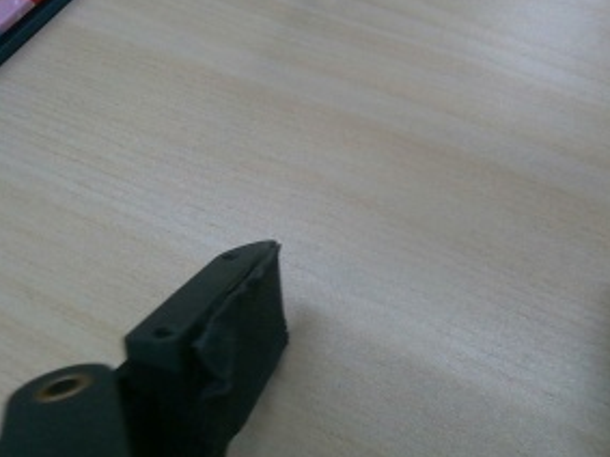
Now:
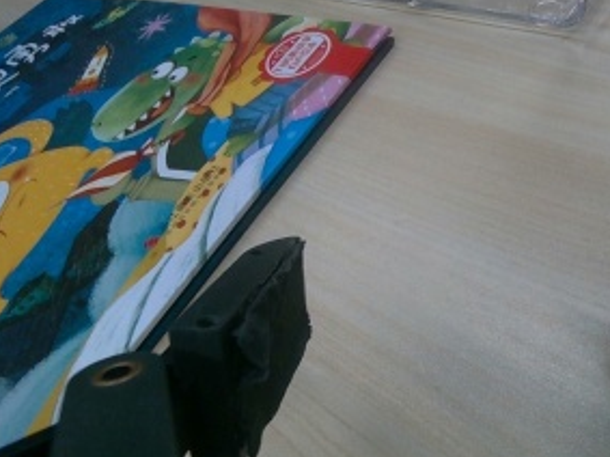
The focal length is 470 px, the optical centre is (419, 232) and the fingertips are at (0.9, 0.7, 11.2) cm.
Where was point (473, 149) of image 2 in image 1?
[186, 94]
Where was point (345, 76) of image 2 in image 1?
out of view
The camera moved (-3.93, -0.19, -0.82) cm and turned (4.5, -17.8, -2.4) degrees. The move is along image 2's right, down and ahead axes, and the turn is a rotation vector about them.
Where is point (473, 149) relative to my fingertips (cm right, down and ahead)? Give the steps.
In image 1: (186, 94)
Lens distortion: small
Without the rotation = (186, 94) rotated by (-4.5, 17.8, 2.4) degrees = (355, 138)
Disparity in x = 355 - 473 = -118 px
Pixels from centre = 355 - 419 = -64 px
Depth = (focal length · move right - pixels from centre · move ahead) / disparity = (470 · (-3.93) - (-64) · (-0.82)) / (-118) = (-1847.1 - 52.48) / (-118) = -1899.58 / (-118) = 16.1 cm
Right of the camera = (x - centre x) · depth / focal length = (473 - 419) · 16.1 / 470 = 1.8 cm
Down from the camera = (y - centre y) · depth / focal length = (149 - 232) · 16.1 / 470 = -2.8 cm
Offset = (right, down, depth) - fingertips = (1.8, -2.8, 16.1) - (0.9, 0.7, 11.2) = (0.9, -3.5, 4.9) cm
Between the fingers? no
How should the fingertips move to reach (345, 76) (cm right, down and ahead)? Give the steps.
In image 1: out of view, so can't triangulate
Depth by eye ≈ 19.8 cm
Right of the camera = (x - centre x) · depth / focal length = (345 - 419) · 19.8 / 470 = -3.1 cm
Down from the camera = (y - centre y) · depth / focal length = (76 - 232) · 19.8 / 470 = -6.6 cm
Offset = (right, down, depth) - fingertips = (-3.1, -6.6, 19.8) - (0.9, 0.7, 11.2) = (-4.0, -7.3, 8.6) cm
Between the fingers? no
